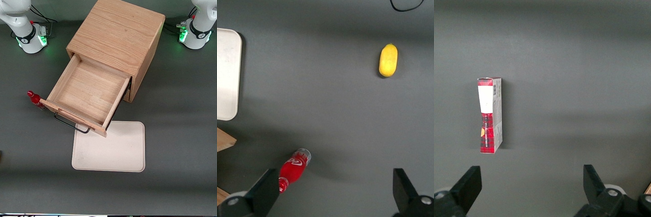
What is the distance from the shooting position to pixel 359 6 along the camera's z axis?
0.538 metres

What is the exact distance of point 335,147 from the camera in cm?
59.7

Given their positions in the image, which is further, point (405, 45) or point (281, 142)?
point (281, 142)

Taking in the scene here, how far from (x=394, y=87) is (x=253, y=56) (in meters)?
0.426

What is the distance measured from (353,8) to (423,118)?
14.87 inches

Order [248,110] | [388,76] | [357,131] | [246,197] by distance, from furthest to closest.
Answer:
[248,110] → [357,131] → [388,76] → [246,197]

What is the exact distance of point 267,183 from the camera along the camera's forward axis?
0.420 feet

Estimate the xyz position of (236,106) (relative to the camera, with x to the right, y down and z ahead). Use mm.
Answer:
(-268, -7, 622)

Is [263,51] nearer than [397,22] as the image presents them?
No

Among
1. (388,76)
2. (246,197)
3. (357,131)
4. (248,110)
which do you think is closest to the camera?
(246,197)

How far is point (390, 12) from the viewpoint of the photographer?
528 millimetres

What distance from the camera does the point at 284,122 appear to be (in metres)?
0.609

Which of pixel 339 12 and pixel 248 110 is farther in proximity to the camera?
pixel 248 110

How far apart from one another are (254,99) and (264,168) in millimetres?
220

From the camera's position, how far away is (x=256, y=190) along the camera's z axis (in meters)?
0.116

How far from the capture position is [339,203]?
2.024 ft

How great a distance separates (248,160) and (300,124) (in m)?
0.204

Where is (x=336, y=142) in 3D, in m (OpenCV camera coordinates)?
(0.034, 0.104, 0.594)

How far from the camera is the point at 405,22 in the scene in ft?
1.723

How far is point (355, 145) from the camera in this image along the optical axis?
1.926ft

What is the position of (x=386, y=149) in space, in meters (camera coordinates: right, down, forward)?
(0.186, 0.125, 0.575)

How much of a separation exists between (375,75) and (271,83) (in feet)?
1.016

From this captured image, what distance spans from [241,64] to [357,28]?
35.8 cm
